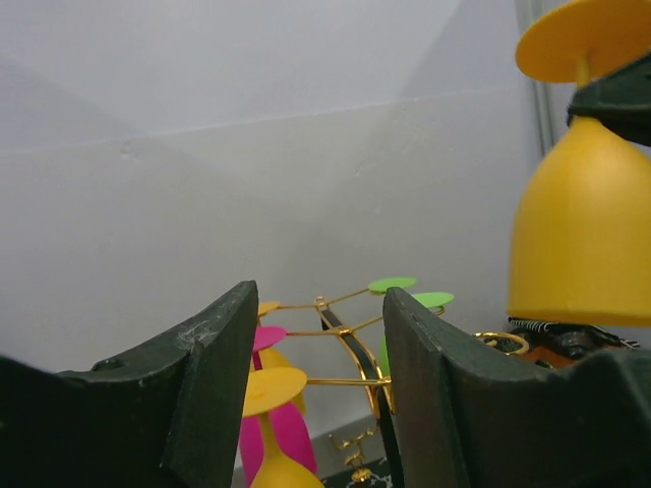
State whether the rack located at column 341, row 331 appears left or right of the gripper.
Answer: right
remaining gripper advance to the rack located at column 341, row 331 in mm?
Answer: 124
